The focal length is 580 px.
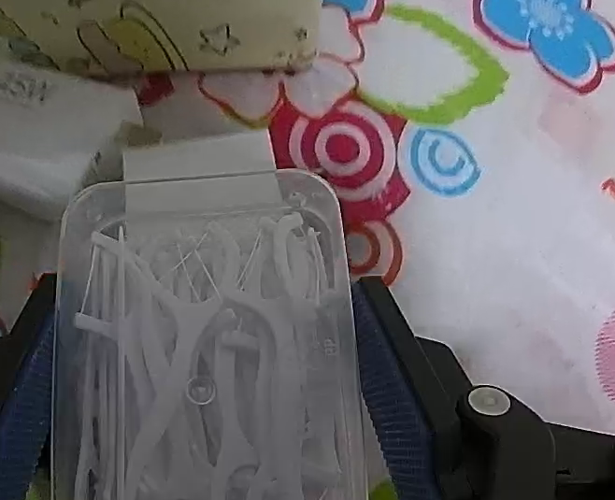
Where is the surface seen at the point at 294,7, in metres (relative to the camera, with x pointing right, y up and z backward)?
(-0.003, 0.077, -0.173)

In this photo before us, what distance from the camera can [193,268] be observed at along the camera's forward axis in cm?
11.6

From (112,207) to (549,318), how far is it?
14.0cm

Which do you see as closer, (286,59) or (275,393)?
(275,393)

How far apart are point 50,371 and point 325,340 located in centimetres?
5.4

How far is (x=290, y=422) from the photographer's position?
10.9 cm

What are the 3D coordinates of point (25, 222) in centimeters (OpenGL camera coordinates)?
(-9.3, 0.7, -17.6)

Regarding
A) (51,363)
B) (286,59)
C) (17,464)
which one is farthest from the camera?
(286,59)

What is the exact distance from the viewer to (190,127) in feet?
0.643

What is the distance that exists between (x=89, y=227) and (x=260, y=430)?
55mm

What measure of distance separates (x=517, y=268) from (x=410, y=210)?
42 mm

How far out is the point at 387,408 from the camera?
0.099 m

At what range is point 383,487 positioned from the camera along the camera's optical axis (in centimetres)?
15.7

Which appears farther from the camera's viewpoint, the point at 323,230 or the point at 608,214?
the point at 608,214

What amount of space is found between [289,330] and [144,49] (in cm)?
11.9

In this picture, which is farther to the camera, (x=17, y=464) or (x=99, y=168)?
(x=99, y=168)

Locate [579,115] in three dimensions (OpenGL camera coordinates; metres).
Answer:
(0.113, 0.049, -0.212)

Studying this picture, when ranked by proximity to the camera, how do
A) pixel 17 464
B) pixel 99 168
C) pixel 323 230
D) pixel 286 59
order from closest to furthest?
pixel 17 464, pixel 323 230, pixel 99 168, pixel 286 59

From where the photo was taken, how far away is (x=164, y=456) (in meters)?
0.103

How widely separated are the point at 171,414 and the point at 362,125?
13.0 cm

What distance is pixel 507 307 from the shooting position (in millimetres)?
180

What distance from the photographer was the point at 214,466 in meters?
0.103

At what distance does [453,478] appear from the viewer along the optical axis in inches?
2.98
